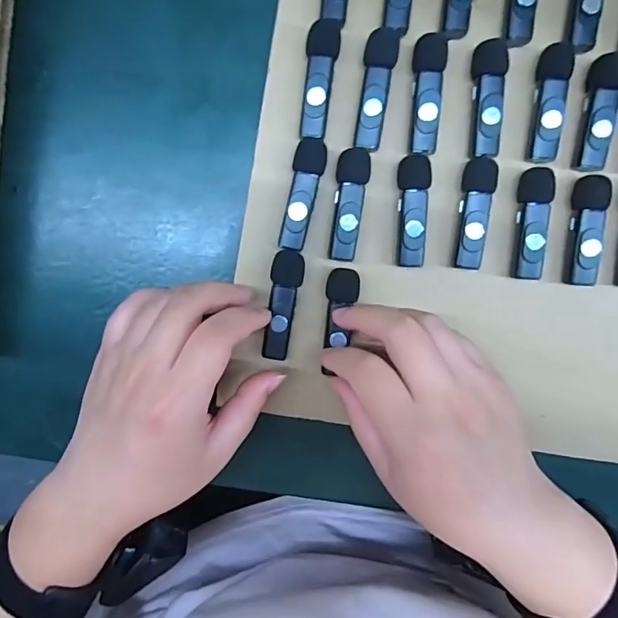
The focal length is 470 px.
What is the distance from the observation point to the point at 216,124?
274 millimetres

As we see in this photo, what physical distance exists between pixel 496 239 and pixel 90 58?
269 mm

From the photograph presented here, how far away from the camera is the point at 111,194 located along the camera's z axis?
268 mm

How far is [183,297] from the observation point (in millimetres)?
234

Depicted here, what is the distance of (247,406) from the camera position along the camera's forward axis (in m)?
0.251

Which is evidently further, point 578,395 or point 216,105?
point 578,395

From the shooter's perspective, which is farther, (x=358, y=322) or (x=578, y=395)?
(x=578, y=395)

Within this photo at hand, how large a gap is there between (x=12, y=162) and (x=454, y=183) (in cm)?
26.6

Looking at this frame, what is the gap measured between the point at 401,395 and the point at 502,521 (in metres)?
0.079

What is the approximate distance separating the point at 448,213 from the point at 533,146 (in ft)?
0.197

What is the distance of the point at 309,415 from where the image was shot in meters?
0.299

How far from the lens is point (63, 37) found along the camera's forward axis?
25.4 centimetres

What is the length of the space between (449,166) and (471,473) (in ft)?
0.572

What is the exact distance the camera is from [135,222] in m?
0.275

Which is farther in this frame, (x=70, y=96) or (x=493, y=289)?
(x=493, y=289)

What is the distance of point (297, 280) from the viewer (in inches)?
10.89

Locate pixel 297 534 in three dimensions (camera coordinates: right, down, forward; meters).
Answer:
(-0.012, 0.163, 0.347)

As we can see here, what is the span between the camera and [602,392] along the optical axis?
12.73 inches

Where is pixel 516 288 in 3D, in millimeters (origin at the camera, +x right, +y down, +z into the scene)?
(125, -14, 302)

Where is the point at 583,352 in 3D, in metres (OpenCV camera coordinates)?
(0.171, 0.026, 0.318)

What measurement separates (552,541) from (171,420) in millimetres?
193
